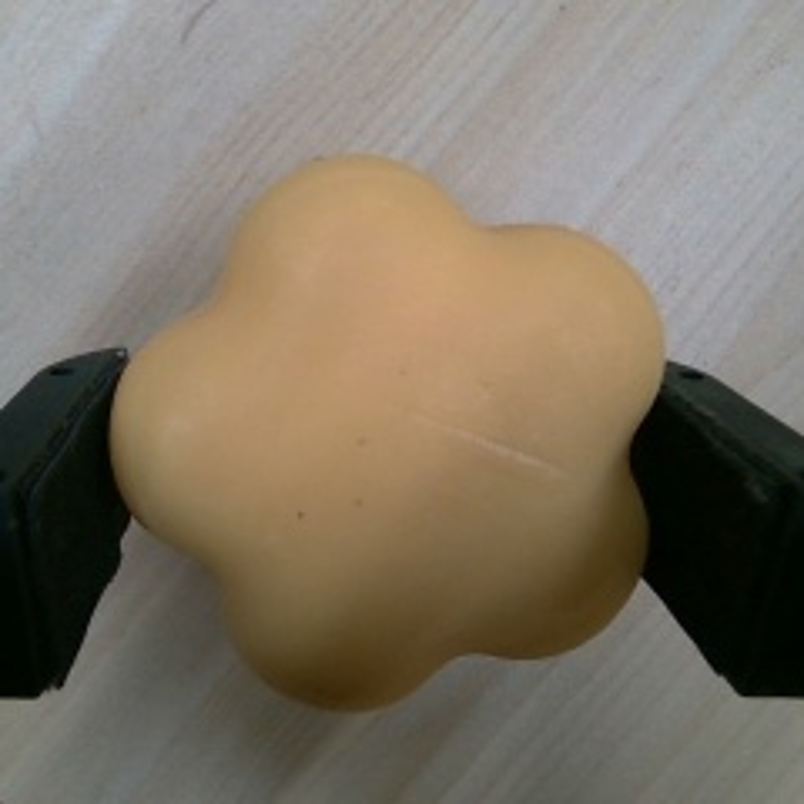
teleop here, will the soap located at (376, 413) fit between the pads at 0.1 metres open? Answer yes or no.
yes
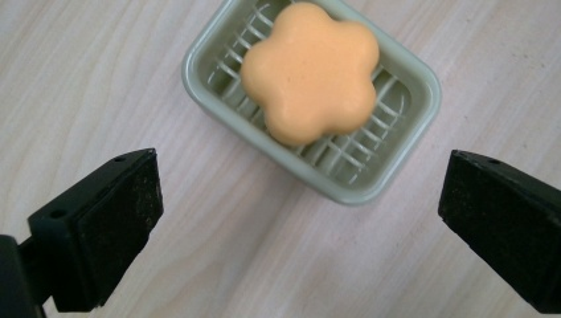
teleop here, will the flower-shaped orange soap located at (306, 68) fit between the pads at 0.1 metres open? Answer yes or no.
yes
